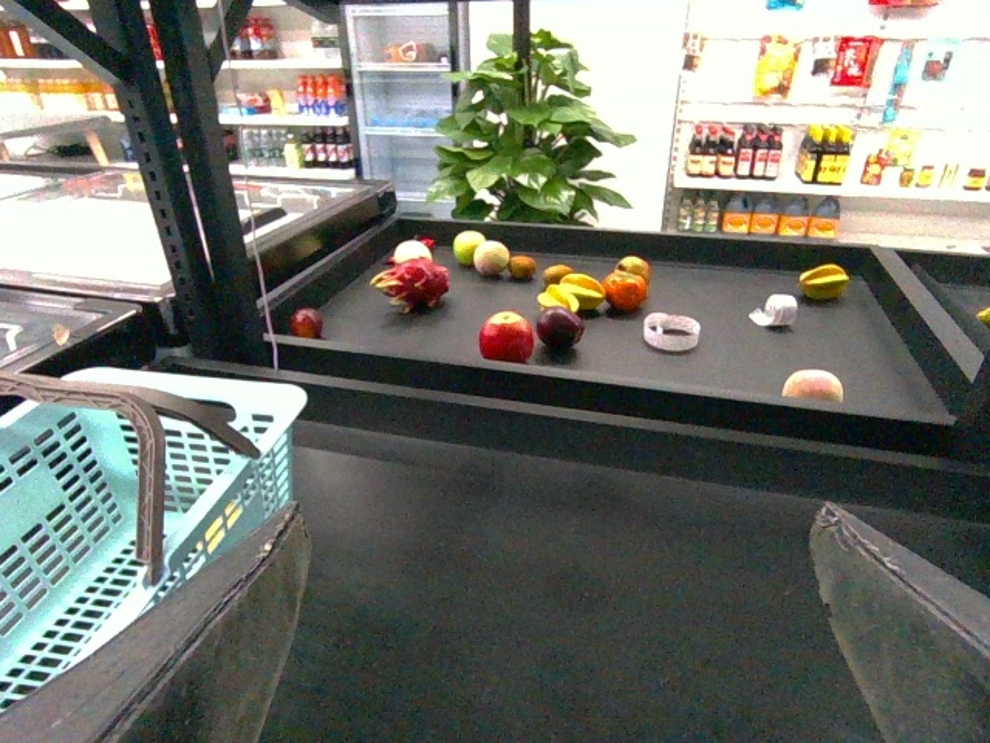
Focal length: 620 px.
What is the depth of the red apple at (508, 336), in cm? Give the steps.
True size ≈ 8.9 cm
Opposite edges: (480, 336), (532, 336)
Apparent size = 532 − 480 = 52 px
Depth = focal length × true size / apparent size = 620 × 8.9 / 52 = 106.1 cm
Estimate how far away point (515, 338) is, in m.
1.034
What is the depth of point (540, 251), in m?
1.532
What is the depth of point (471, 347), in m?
1.104
